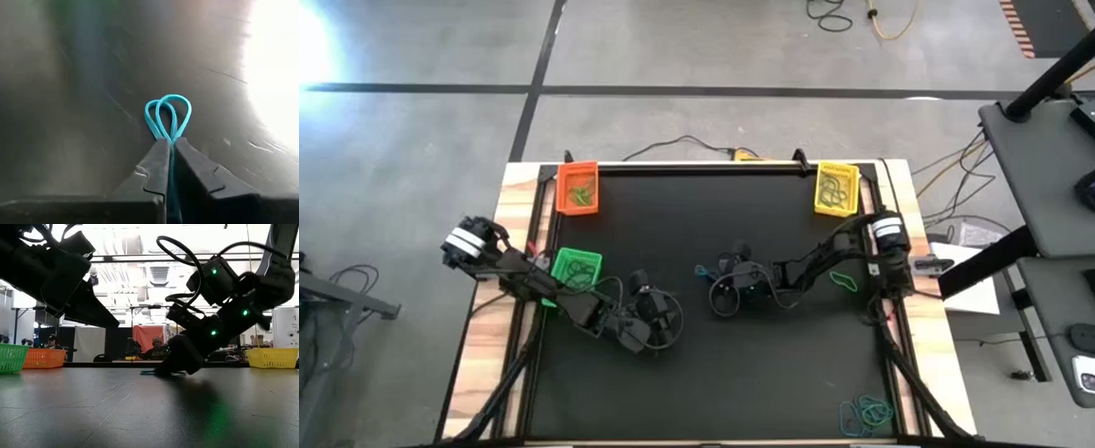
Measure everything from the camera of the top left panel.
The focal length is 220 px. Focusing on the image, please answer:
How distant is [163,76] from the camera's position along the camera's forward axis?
0.116 m

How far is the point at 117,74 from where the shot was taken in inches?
4.42

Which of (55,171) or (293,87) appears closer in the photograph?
(55,171)

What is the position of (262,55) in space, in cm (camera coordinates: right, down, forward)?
(7.3, -3.7, 14.2)

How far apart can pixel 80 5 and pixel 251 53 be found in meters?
0.114

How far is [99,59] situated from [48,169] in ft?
0.203

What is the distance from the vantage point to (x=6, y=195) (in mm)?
73

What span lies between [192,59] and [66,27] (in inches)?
2.93

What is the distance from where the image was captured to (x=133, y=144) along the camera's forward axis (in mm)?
91

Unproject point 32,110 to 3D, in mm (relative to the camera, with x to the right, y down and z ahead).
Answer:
(-49, -1, 93)

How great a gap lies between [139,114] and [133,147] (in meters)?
0.017

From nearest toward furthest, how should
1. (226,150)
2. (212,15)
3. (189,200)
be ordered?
(189,200)
(226,150)
(212,15)

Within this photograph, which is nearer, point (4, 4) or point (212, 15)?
point (4, 4)

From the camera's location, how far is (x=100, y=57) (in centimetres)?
11.7

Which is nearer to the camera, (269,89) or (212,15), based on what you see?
(269,89)

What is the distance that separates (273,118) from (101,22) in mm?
111

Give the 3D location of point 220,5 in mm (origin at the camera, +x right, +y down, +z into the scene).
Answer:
(55, -83, 171)

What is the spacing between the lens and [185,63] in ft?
0.411

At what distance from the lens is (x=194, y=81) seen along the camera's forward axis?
118mm

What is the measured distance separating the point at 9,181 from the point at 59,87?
4.4 centimetres

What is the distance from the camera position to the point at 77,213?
0.035 metres

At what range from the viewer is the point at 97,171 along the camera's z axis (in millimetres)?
82

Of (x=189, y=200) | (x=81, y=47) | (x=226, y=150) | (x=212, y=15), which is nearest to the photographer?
(x=189, y=200)
